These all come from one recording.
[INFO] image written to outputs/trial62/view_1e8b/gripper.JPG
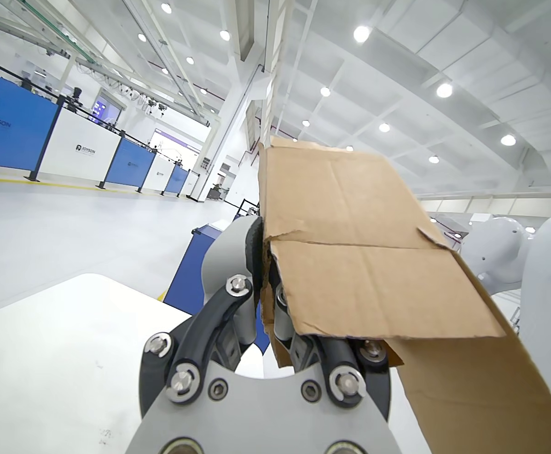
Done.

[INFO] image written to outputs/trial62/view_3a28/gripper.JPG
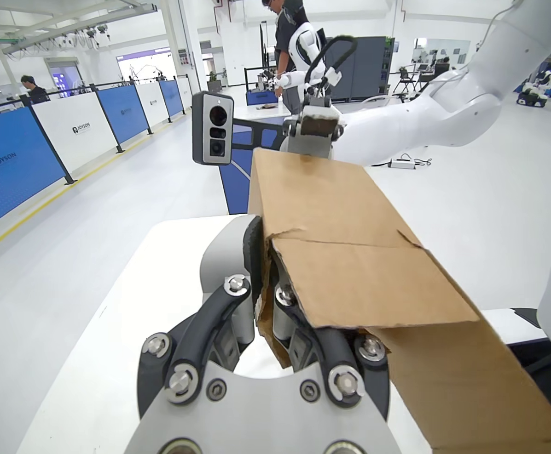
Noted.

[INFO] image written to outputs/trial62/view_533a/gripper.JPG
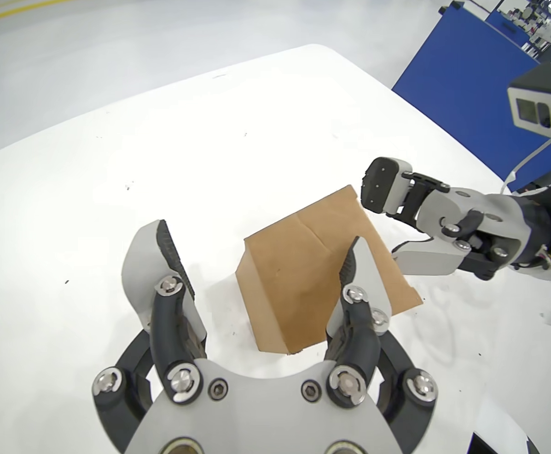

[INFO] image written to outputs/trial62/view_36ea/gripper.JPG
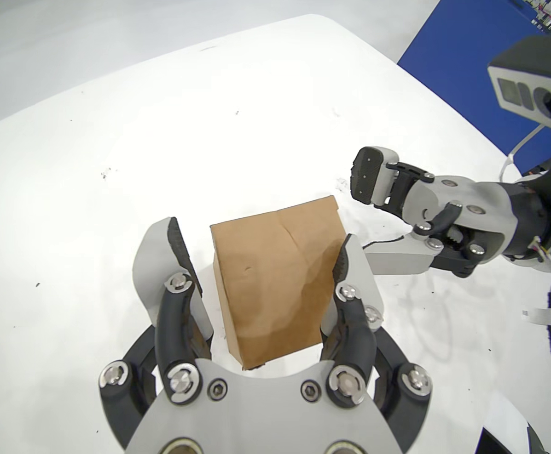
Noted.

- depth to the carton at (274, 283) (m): 0.12
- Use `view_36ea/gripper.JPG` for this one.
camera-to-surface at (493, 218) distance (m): 0.15
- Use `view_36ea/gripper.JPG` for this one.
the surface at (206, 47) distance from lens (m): 0.34
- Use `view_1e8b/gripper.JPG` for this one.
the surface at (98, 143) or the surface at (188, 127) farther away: surface at (188, 127)
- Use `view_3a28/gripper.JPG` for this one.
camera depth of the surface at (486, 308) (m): 1.11
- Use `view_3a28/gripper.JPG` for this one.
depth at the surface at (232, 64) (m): 7.20
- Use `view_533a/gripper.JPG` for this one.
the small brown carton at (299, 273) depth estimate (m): 0.13
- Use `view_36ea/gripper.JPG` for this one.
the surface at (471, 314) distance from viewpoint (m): 0.26
